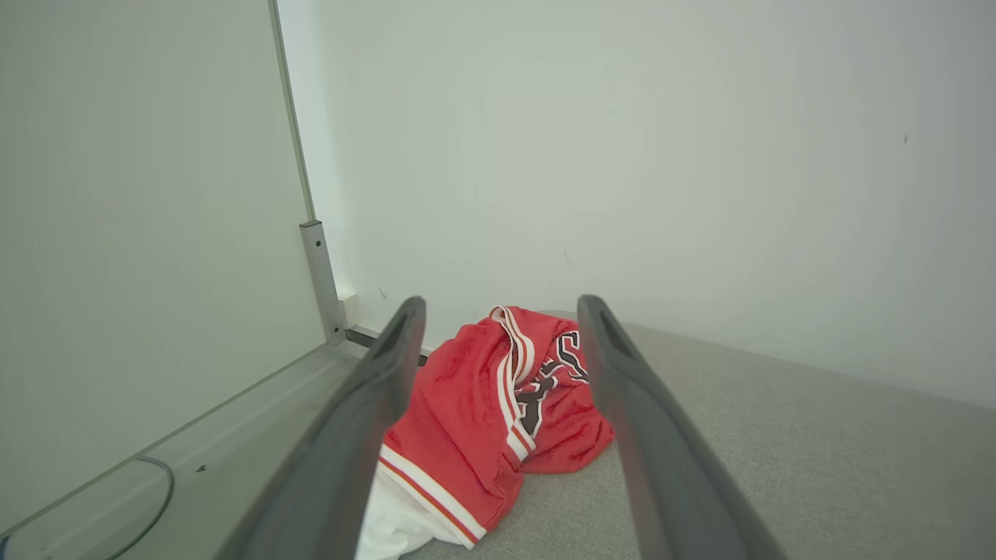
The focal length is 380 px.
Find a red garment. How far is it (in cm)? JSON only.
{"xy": [503, 421], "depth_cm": 27.8}
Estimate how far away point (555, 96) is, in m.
0.585
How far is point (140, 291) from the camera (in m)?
0.569
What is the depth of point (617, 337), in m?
0.089
